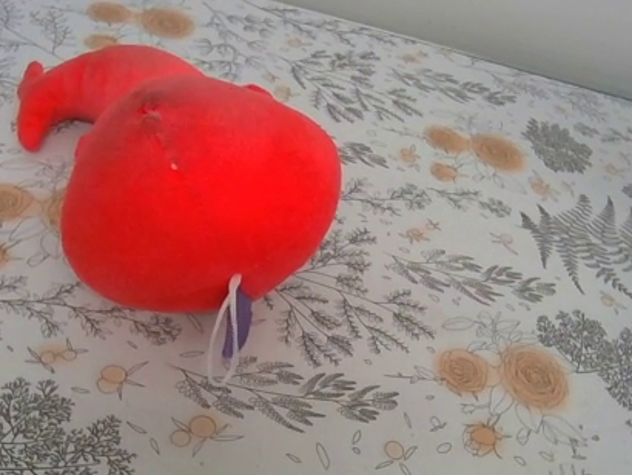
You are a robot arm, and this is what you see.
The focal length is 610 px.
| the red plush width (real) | 5 inches. |
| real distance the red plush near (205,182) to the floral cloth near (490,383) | 7 inches. |
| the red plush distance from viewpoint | 9 inches. |
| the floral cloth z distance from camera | 13 inches. |
